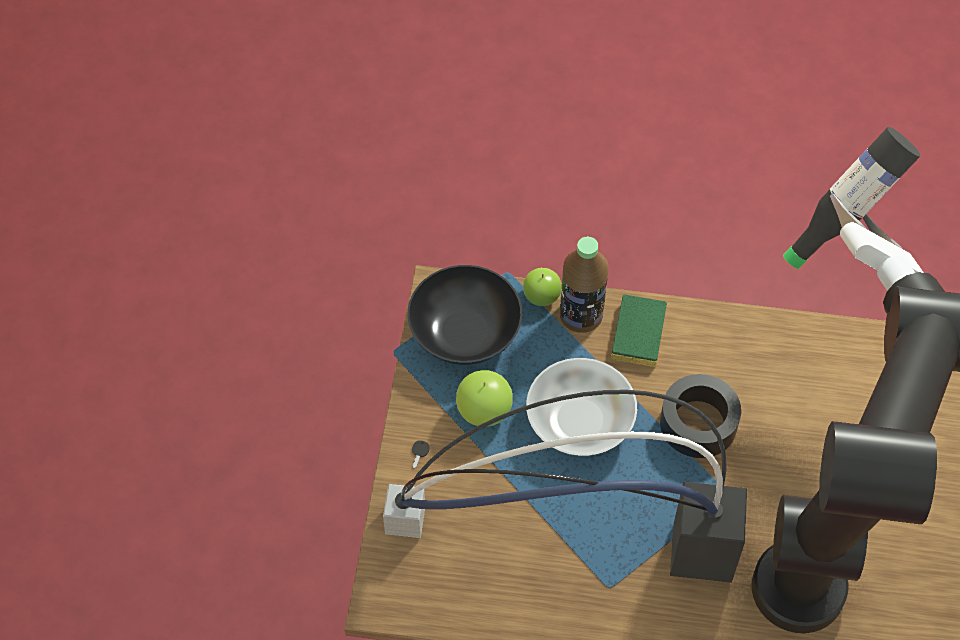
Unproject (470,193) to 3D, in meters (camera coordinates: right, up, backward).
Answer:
(-0.020, 0.273, -3.597)

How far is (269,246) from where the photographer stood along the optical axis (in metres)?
3.526

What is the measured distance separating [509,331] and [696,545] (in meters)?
0.473

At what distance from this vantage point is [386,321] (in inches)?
134.98

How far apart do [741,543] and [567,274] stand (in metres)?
0.485

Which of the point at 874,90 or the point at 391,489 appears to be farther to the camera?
the point at 874,90

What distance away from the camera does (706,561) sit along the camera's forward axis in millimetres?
2300

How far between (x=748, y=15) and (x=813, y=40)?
0.161 m

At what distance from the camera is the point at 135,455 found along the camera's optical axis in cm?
326.9

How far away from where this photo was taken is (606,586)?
7.718ft

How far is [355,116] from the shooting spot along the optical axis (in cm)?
370.7

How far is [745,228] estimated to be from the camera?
3.547 metres

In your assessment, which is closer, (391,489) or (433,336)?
(391,489)

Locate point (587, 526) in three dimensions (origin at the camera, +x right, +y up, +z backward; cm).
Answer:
(15.4, -29.7, -239.9)

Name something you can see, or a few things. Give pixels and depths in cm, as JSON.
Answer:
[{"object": "bowl", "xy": [581, 409], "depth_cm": 249.3}]

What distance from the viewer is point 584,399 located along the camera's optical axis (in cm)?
250.2

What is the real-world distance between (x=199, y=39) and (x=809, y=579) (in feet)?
7.123
